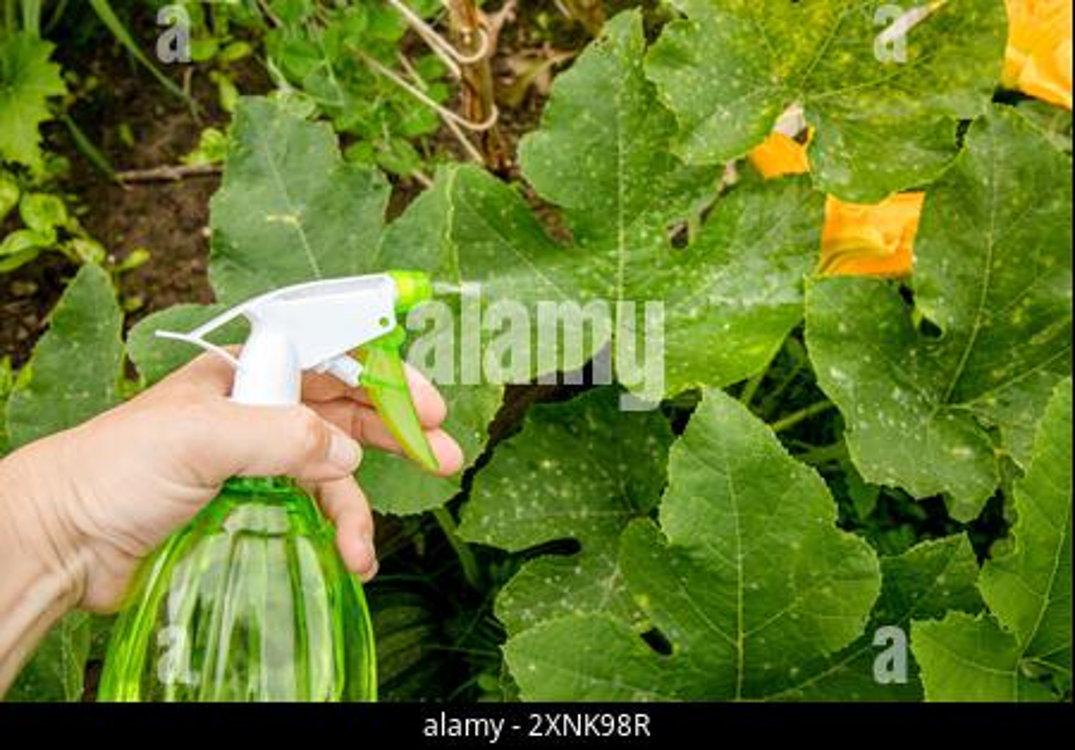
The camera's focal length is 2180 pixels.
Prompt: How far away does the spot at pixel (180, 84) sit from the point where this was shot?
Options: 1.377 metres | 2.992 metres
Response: 1.377 metres

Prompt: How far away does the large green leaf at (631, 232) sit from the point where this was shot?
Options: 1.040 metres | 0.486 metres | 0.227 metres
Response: 1.040 metres

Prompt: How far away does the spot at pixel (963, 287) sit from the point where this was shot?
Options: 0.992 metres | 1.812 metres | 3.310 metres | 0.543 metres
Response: 0.992 metres

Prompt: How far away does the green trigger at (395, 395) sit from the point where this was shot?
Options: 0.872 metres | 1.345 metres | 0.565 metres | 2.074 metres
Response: 0.872 metres

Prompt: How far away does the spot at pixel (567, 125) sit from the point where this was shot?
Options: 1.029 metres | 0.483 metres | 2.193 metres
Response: 1.029 metres

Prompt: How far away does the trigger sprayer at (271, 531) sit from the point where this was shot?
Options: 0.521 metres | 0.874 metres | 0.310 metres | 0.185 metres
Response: 0.874 metres

